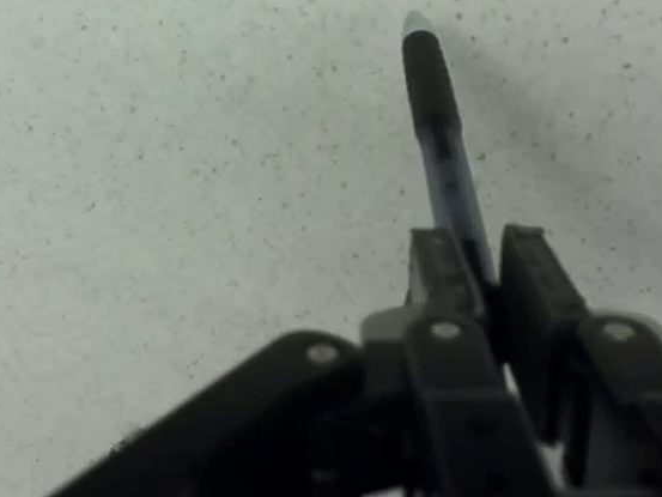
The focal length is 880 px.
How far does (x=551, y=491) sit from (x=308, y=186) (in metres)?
0.238

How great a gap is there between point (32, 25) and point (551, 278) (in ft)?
0.821

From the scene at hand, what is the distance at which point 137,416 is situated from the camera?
1.303 ft

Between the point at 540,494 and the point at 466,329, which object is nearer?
the point at 540,494

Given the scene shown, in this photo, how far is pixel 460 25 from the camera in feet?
0.923

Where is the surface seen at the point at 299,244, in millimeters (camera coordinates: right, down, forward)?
(-12, -2, 334)

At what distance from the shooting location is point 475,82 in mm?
288

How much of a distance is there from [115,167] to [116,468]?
25.8 centimetres

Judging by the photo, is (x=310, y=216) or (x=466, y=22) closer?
(x=466, y=22)

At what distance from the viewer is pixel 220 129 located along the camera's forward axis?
323mm

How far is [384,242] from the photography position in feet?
1.059

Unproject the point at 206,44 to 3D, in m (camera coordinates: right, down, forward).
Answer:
(-0.045, -0.073, 0.310)

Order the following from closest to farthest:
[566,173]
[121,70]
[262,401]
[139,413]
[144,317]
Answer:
[262,401] → [566,173] → [121,70] → [144,317] → [139,413]

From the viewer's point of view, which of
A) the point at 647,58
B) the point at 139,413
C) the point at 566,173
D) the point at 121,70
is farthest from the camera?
the point at 139,413

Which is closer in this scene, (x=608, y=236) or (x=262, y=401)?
(x=262, y=401)

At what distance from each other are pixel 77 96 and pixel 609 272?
0.207 meters

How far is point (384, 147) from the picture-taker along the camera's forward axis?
307 millimetres

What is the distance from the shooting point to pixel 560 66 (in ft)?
0.911

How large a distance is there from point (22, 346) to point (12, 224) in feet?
0.201

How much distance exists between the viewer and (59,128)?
1.129 feet

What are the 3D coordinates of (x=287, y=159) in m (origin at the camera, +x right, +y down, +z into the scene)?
(-0.016, -0.033, 0.320)

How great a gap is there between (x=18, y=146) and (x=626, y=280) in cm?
23.9

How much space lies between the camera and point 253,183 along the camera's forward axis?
0.329 m
